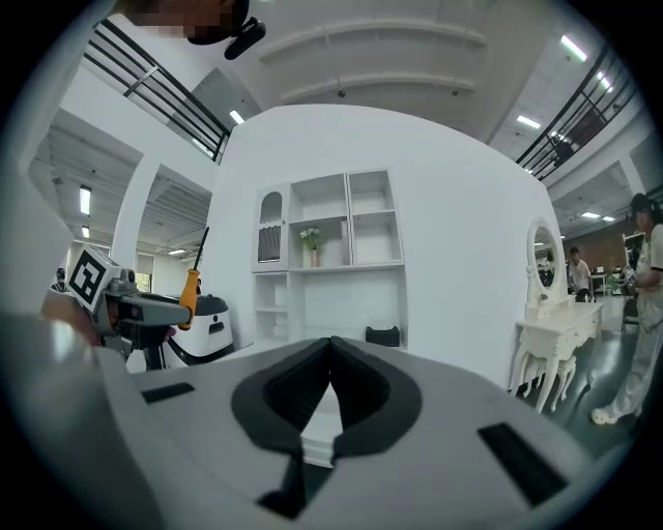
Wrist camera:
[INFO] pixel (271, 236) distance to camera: 1002 millimeters
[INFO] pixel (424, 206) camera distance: 1000 millimeters
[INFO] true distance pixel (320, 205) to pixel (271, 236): 473 millimeters
